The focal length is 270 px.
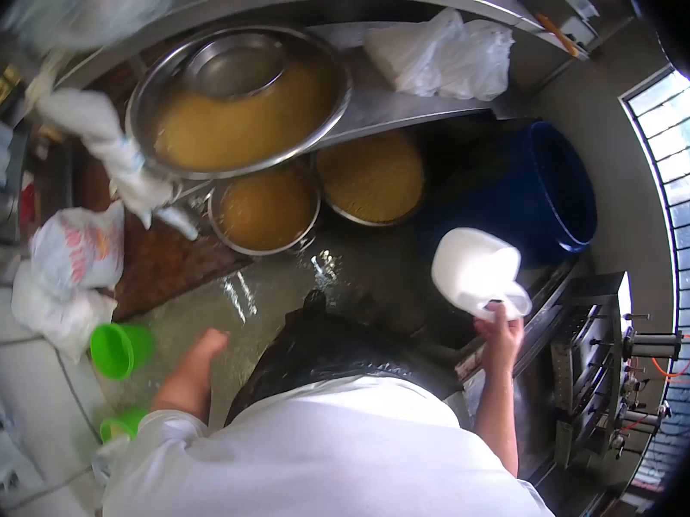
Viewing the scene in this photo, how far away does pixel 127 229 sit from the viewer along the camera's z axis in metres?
1.05

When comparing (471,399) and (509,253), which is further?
(471,399)

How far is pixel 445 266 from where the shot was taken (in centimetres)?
58.3

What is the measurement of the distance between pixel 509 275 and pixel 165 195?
2.591 feet

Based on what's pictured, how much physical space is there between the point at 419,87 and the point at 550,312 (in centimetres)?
90.0

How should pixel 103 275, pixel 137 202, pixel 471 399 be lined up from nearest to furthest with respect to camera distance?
pixel 137 202, pixel 471 399, pixel 103 275

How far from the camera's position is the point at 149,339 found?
119.2 centimetres

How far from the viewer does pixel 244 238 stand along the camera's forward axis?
103.4 cm

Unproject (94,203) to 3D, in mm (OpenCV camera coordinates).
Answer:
(-1216, -281, 845)

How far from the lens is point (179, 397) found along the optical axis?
32.0 cm

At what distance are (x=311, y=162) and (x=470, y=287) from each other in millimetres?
887

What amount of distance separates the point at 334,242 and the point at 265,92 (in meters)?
0.98

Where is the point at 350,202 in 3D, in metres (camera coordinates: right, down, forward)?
(0.025, -0.243, 1.145)

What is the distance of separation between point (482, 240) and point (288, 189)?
85.7 centimetres

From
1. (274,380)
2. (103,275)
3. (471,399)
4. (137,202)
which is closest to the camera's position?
(274,380)

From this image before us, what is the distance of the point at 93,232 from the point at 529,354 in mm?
1868

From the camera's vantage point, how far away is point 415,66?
0.60 m

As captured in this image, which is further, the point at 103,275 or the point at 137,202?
the point at 103,275

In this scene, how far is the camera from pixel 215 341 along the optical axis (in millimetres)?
565

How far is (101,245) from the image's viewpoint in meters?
0.87

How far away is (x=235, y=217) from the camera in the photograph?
1033 mm

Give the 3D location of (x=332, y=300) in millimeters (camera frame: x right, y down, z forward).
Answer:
(-67, 226, 1427)

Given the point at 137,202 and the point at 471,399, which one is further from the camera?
the point at 471,399
